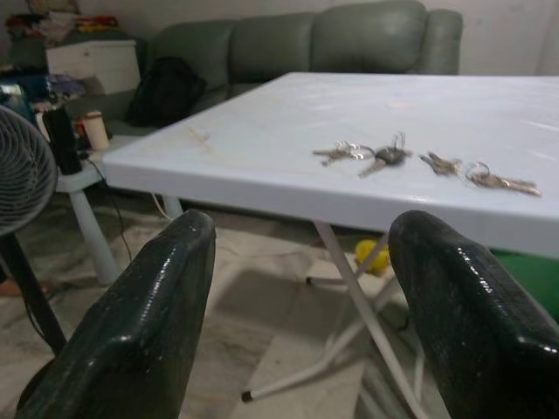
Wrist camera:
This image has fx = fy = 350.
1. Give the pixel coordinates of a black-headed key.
(388,158)
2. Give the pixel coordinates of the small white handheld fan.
not found
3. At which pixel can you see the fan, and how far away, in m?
(22,174), 0.689 metres
